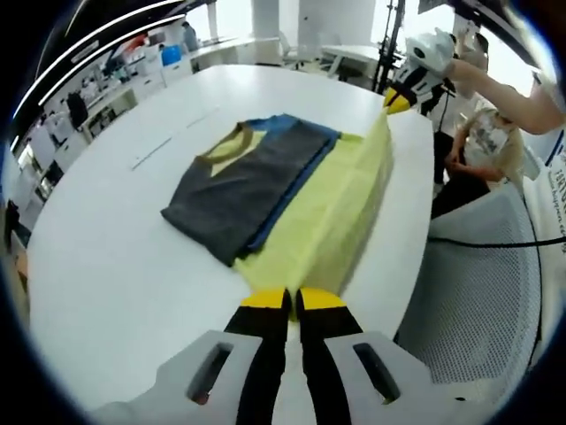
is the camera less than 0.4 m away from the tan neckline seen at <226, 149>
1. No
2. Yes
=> 2
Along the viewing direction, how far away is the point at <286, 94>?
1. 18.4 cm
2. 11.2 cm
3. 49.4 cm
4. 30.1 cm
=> 3
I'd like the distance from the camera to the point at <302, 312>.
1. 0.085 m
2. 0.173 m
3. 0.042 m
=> 1
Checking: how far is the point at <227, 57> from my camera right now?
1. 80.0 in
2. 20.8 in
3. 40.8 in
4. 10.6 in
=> 1
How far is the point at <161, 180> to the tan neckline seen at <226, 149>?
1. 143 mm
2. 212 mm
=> 1
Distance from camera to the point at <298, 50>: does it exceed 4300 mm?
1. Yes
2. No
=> 2
